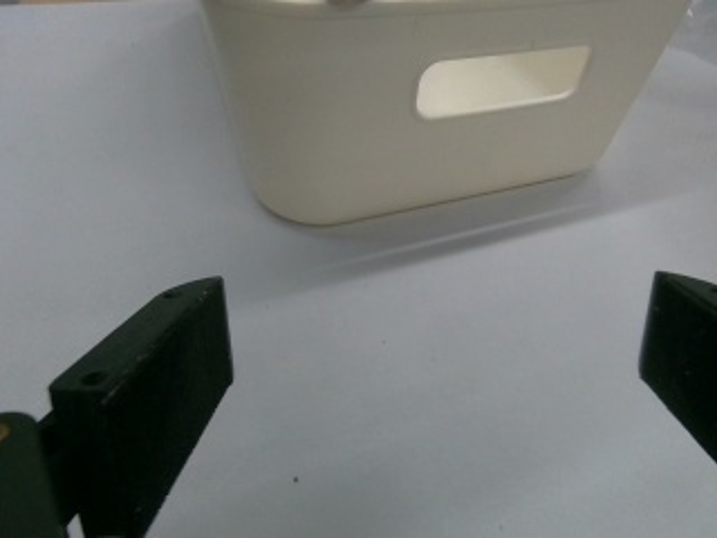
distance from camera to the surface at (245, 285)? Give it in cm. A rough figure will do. 19
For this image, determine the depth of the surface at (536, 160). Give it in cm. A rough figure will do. 21
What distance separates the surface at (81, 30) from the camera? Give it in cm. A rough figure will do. 32
